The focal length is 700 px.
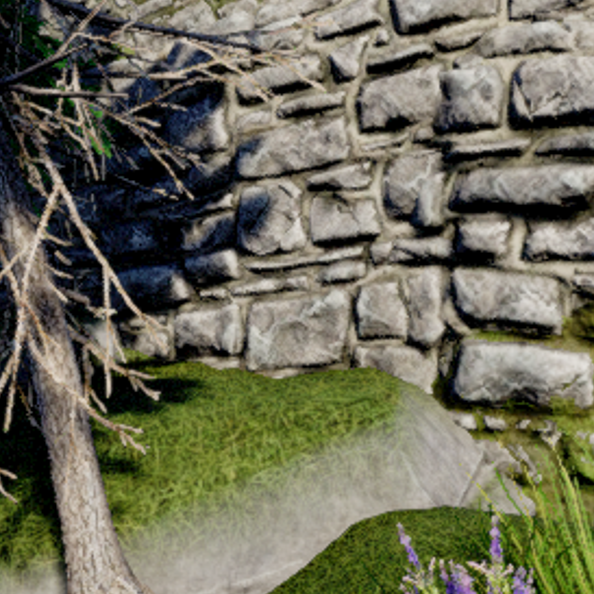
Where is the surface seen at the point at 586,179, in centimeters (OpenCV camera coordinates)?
(185, -74, 490)

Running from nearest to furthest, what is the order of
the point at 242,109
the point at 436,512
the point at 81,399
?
the point at 81,399, the point at 436,512, the point at 242,109

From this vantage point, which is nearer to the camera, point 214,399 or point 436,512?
point 436,512

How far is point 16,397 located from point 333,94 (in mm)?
3554

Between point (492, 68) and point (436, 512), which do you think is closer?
point (436, 512)

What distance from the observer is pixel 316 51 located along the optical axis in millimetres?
5815

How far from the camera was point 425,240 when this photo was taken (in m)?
5.44

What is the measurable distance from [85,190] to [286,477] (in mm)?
3784

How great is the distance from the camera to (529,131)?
5.15 meters

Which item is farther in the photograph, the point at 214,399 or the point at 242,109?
the point at 242,109

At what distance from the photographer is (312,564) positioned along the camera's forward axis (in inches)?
155

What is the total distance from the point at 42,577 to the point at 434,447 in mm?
2588

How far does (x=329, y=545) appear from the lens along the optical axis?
4.03m

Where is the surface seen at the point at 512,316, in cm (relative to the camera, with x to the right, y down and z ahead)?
(145, 16, 506)

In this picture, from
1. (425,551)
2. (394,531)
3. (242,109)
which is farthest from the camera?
(242,109)

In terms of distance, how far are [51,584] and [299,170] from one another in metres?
3.67

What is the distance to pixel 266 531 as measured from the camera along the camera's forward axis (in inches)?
159

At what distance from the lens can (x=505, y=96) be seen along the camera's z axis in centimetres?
524

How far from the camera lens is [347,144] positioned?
224 inches

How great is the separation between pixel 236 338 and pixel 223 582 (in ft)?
8.04

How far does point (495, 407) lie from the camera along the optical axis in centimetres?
511

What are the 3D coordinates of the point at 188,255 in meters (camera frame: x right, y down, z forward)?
(-1.02, -0.35, 6.26)

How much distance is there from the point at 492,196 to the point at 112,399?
3.17 meters
